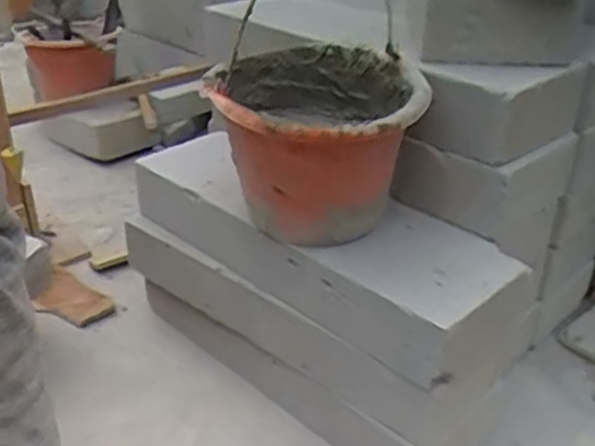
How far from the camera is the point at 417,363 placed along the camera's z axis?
840 mm

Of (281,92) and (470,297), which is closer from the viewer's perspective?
(470,297)

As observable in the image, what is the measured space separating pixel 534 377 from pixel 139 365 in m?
0.679

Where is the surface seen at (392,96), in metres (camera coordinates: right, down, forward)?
(0.128, -0.170, 0.930)

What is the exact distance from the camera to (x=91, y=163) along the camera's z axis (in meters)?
1.808

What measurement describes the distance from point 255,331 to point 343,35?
47.8 cm

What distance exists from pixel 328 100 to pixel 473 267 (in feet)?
1.065

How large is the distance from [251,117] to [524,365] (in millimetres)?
738

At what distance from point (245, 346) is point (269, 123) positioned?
17.45 inches

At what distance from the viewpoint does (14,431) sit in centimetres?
34.7

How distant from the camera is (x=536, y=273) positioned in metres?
0.975

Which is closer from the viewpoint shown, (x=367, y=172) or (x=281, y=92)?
(x=367, y=172)

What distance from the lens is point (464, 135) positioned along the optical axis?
960 millimetres

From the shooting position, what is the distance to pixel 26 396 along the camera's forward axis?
0.354m

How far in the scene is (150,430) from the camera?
1055 millimetres

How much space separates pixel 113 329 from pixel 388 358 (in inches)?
22.86

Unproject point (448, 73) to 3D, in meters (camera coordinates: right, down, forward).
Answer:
(0.197, -0.197, 0.909)

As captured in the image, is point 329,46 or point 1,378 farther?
point 329,46

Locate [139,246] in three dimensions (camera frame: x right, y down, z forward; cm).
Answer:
(-27.1, 4.0, 117.2)

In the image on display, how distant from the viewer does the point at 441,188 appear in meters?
0.991

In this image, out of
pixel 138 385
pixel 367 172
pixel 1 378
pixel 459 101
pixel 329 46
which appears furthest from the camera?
pixel 138 385

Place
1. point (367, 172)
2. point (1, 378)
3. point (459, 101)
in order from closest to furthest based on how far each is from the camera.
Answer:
point (1, 378), point (367, 172), point (459, 101)

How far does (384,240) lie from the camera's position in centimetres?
95.0
